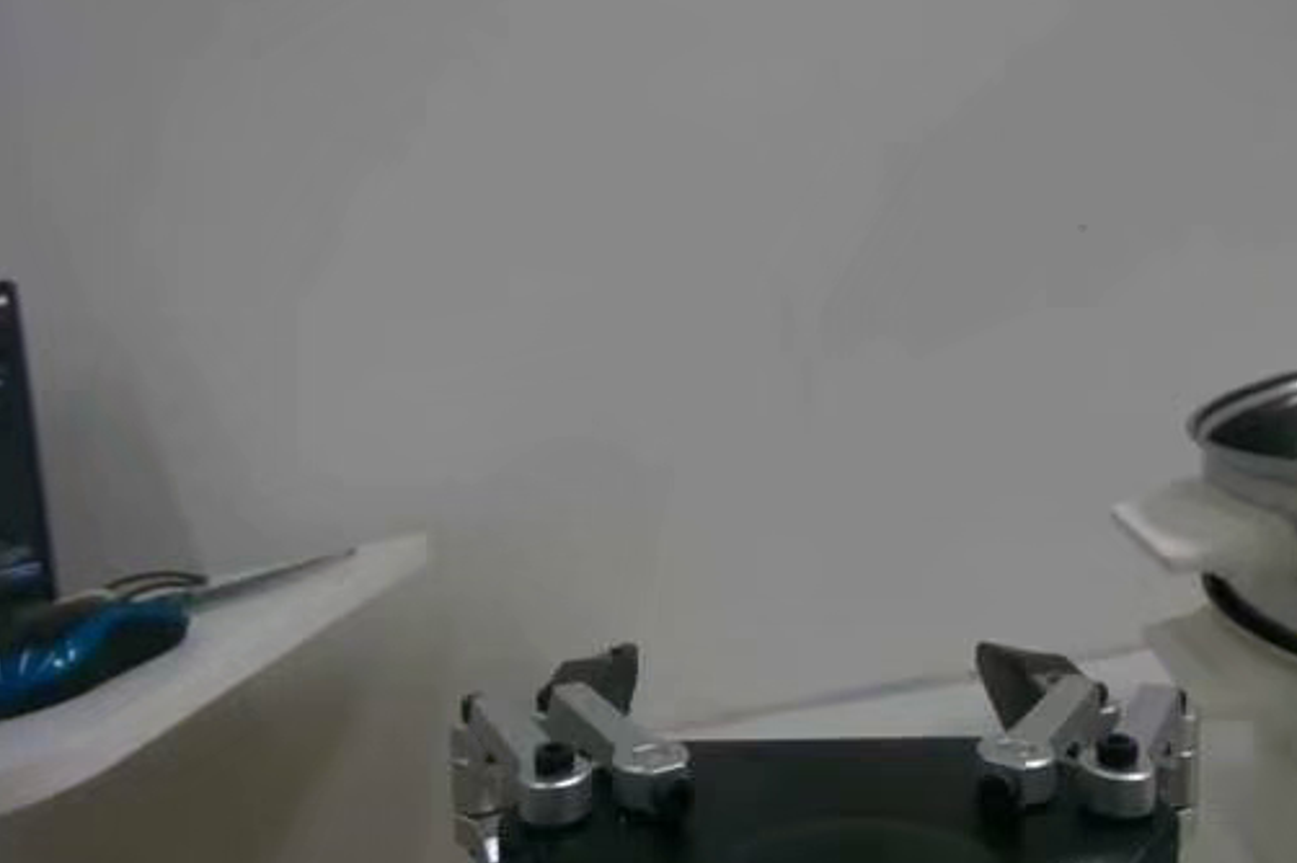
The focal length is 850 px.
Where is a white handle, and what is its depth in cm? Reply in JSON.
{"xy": [1207, 533], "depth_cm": 31.3}
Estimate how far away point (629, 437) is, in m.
0.670
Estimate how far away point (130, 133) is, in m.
0.666
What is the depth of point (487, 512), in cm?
69.0
